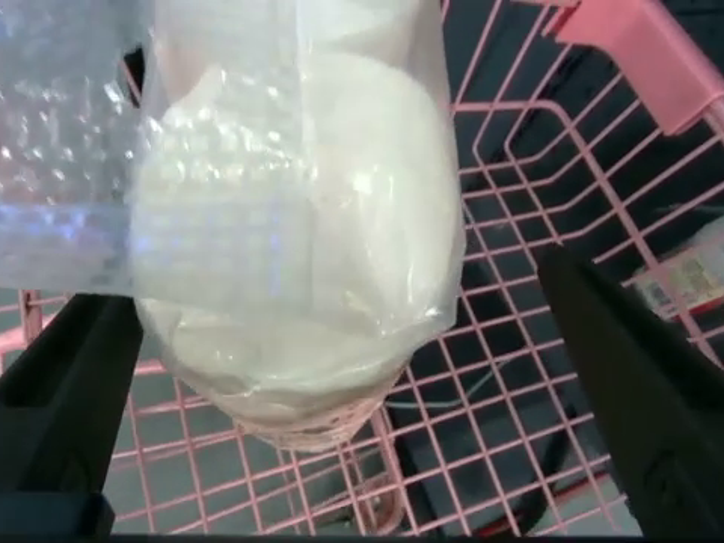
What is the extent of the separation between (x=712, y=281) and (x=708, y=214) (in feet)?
0.192

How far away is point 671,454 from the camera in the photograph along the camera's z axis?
0.084m

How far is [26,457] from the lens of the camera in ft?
0.225

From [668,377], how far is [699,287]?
0.384m

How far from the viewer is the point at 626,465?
0.097 meters

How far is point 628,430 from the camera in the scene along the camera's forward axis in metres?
0.096

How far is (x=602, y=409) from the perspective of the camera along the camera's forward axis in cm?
10.4

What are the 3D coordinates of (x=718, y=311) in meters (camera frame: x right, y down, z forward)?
(0.319, 0.036, 0.479)

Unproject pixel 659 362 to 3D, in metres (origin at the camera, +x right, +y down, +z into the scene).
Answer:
(0.054, 0.017, 0.097)

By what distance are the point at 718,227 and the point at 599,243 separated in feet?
0.282

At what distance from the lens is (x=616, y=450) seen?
0.328 ft

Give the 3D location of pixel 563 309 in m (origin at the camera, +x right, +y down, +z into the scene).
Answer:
(0.046, 0.009, 0.119)

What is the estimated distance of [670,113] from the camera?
26.3 centimetres

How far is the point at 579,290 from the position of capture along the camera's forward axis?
0.368 ft

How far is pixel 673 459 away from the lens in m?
0.084
